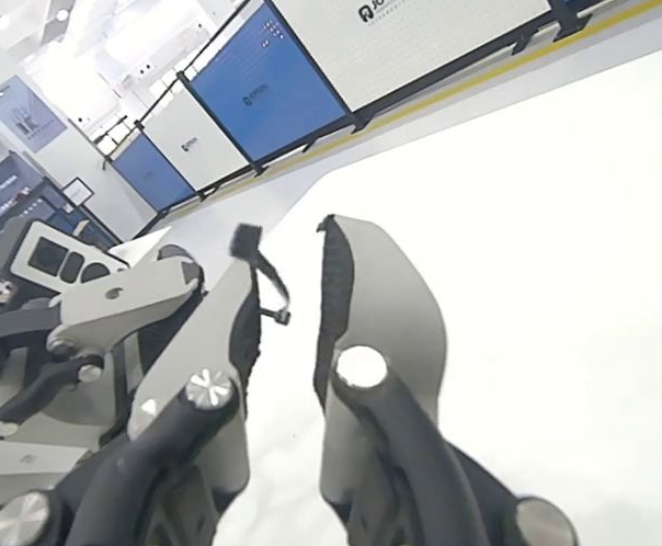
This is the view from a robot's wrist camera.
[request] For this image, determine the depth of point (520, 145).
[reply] 42.4 cm
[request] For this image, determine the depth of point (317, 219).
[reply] 61.1 cm
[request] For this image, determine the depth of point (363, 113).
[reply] 302.6 cm
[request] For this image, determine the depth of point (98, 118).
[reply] 666.8 cm
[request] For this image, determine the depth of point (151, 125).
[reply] 413.9 cm
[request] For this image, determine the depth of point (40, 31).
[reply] 654.4 cm
